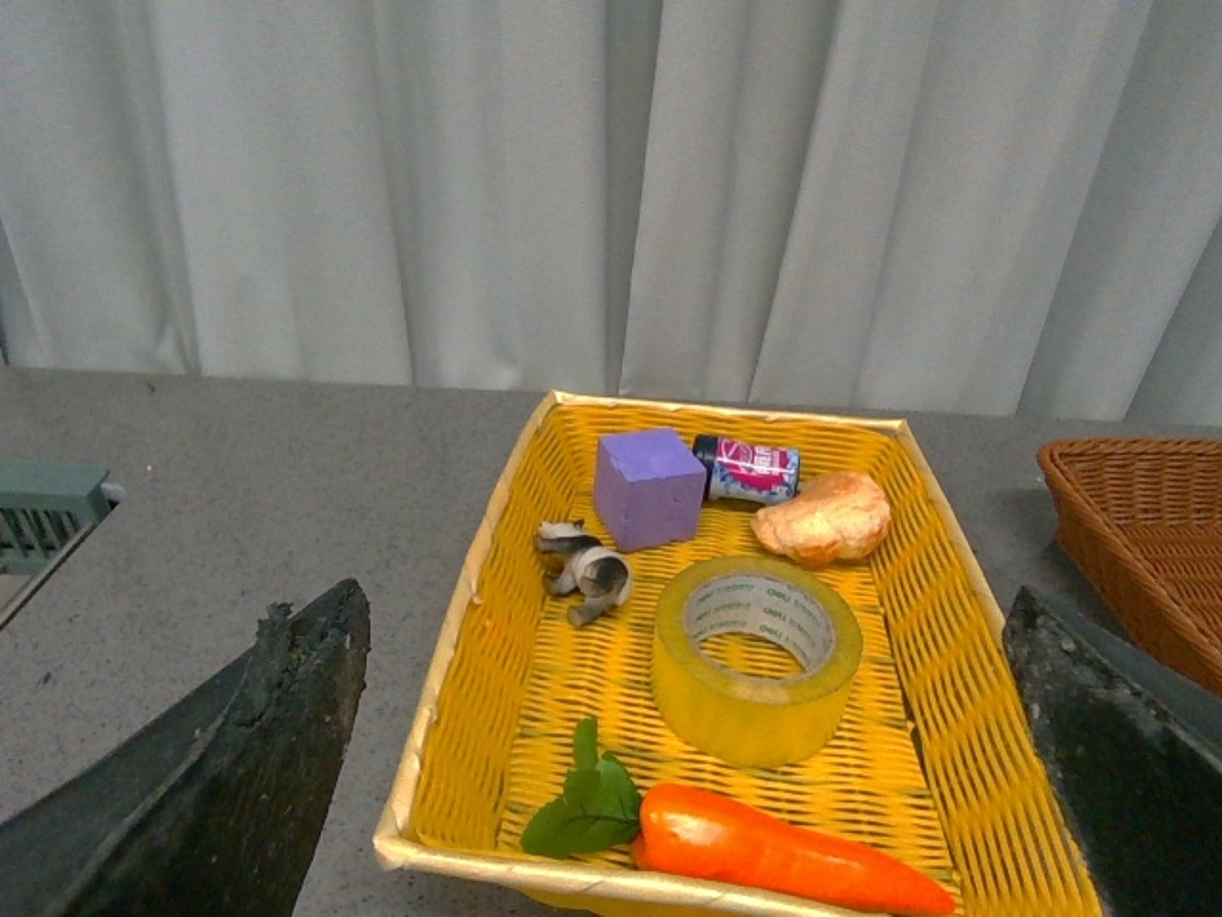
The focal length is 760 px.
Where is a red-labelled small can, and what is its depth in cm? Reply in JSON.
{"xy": [753, 472], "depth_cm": 55.0}
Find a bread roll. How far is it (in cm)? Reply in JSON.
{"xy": [837, 520], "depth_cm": 49.4}
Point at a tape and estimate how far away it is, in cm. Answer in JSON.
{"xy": [753, 721], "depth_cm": 37.1}
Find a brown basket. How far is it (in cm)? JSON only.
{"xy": [1138, 501], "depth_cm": 57.9}
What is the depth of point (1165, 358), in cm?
72.8
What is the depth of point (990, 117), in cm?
59.0
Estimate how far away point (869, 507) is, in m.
0.50
